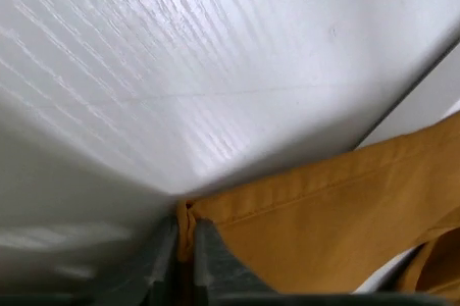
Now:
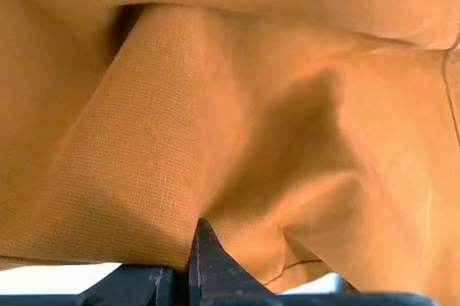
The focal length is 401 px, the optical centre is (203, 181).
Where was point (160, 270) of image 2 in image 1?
on the gripper
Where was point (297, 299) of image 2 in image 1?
on the gripper
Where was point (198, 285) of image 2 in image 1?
on the gripper
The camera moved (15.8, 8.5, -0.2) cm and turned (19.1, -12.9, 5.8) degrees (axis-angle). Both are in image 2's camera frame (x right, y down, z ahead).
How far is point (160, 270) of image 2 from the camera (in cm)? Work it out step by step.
Match in image 1: it moves with the camera, so can't triangulate
Depth ≈ 9.3 cm
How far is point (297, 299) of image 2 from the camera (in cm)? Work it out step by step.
Match in image 1: it moves with the camera, so can't triangulate
Depth ≈ 3.4 cm
